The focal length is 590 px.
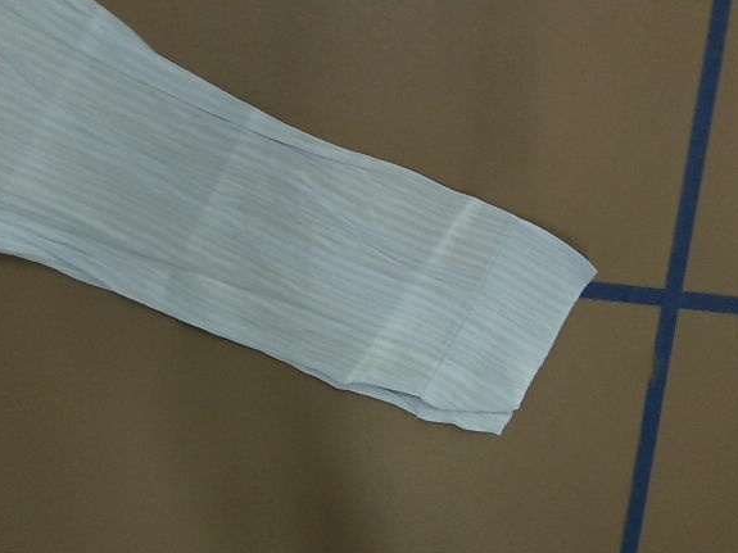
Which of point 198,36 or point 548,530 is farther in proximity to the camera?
point 548,530

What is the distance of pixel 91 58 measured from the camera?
30.7cm

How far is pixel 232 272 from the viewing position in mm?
318

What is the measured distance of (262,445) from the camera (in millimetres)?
329

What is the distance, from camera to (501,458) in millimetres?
332

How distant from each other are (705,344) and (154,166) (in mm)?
313

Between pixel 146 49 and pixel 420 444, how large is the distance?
0.257 m

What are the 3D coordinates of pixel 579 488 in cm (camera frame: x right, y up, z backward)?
(11.8, -11.9, -33.4)

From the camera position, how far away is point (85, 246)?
12.43 inches

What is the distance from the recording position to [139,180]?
1.028ft

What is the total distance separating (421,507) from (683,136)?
24.6cm

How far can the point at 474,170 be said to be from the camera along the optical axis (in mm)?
316

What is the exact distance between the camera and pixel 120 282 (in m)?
0.318

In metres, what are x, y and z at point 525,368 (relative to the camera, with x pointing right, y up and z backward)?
(0.086, -0.051, -0.325)

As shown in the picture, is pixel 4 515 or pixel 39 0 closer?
pixel 39 0

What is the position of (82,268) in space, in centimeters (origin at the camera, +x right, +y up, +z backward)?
(-15.3, 0.4, -31.7)

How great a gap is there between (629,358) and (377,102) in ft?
0.640

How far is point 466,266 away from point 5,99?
0.846 ft

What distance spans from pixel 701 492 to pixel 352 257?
23.7 cm

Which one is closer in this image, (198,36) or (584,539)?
(198,36)

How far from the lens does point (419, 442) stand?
0.330 m
